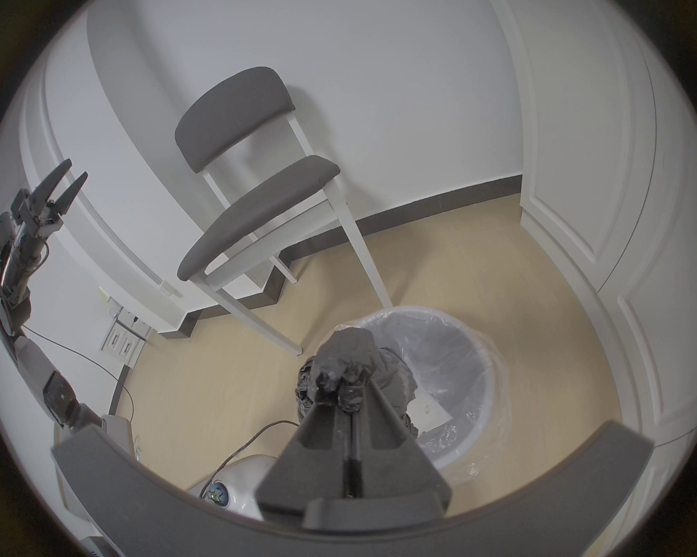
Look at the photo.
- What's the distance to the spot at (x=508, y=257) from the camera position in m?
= 0.498
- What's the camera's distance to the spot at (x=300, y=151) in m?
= 0.604
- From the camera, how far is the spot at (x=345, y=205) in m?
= 0.326
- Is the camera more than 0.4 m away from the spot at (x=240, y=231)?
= no
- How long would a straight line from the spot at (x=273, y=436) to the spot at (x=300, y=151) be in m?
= 0.963
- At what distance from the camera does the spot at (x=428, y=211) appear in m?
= 0.773
